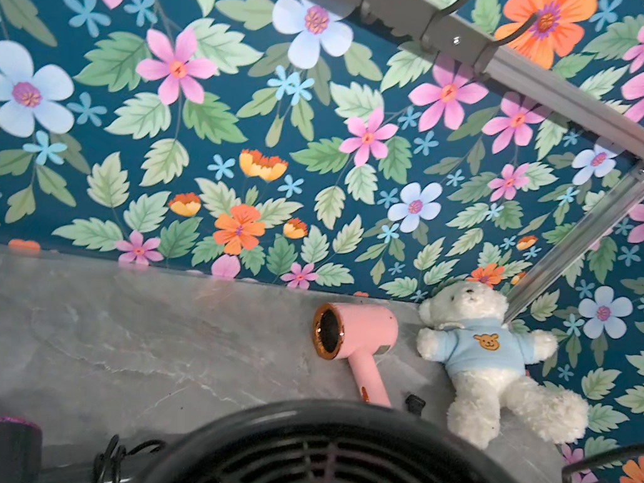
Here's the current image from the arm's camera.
Between the spot at pixel 545,79 and the spot at pixel 70,363, the greater distance from the camera belongs to the spot at pixel 545,79.
Measured from the camera, the closer of the spot at pixel 574,217 and the spot at pixel 213,300 is the spot at pixel 213,300.
The real-world distance between the spot at pixel 70,363 and the spot at pixel 213,300 is approximately 0.187 meters.
The z-distance from the camera to the spot at pixel 221,142 is 0.512 meters.
The distance from the spot at pixel 14,252 to the spot at pixel 574,217 is 0.858 meters.
From the lens, the spot at pixel 14,252 is about 0.502 meters away.
The z-distance from the camera to the spot at pixel 565,334 is 0.784 meters.
